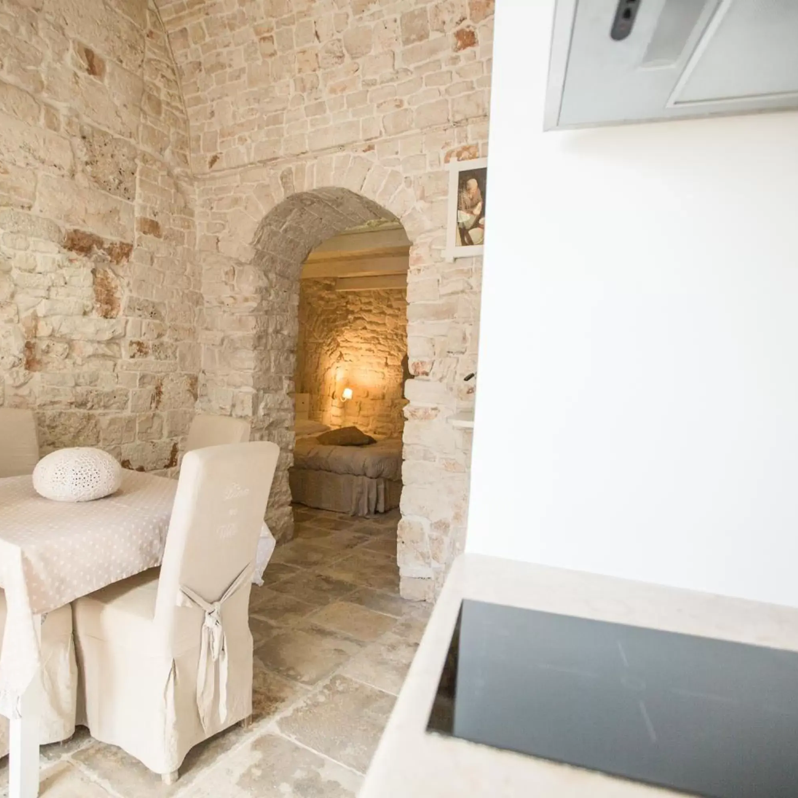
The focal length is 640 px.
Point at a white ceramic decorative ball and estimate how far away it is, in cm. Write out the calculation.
Position in the image: (76, 475)
Edges: (31, 477), (121, 471)
Apparent size = sqrt((121 - 31)^2 + (477 - 471)^2) = 90 px
True size: about 28.8 cm
Distance from the camera = focal length * true size / apparent size = 640 * 28.8 / 90 = 204.8 cm
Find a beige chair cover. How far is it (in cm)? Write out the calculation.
Position in the image: (180, 616)
Edges: (130, 753), (245, 444)
Apparent size = sqrt((245 - 130)^2 + (753 - 444)^2) = 330 px
True size: about 94.1 cm
Distance from the camera = focal length * true size / apparent size = 640 * 94.1 / 330 = 182.5 cm
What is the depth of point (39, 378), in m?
2.94
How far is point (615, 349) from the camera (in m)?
1.15
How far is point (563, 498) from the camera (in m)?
1.18
